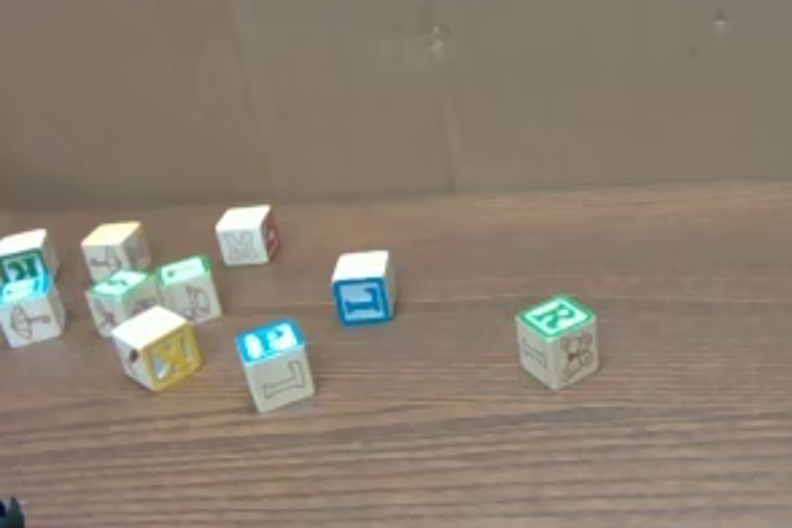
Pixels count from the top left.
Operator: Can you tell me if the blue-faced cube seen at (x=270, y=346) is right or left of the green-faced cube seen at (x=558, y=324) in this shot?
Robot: left
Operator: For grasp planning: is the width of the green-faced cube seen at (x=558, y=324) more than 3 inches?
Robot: no
